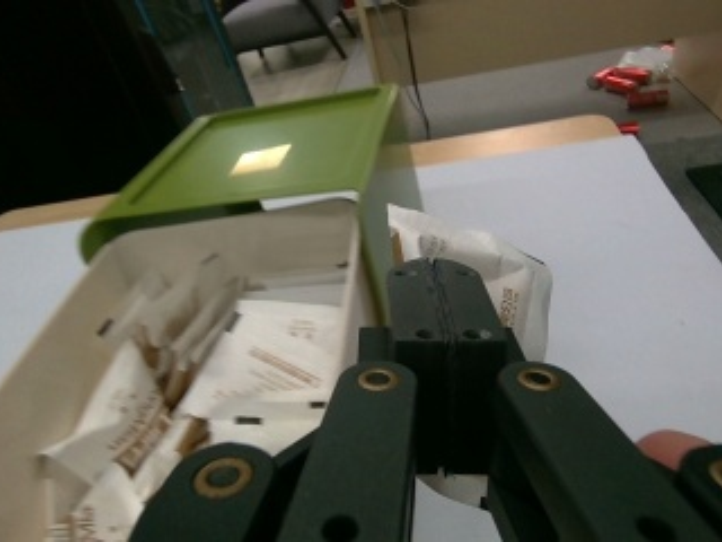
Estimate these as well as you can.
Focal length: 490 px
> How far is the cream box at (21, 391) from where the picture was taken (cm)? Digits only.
19.6
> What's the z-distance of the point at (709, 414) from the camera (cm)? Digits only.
22.1
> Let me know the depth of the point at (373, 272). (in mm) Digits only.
206
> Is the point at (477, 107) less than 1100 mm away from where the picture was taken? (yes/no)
No
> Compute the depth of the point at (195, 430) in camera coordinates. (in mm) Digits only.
213
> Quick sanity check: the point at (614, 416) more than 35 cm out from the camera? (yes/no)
No
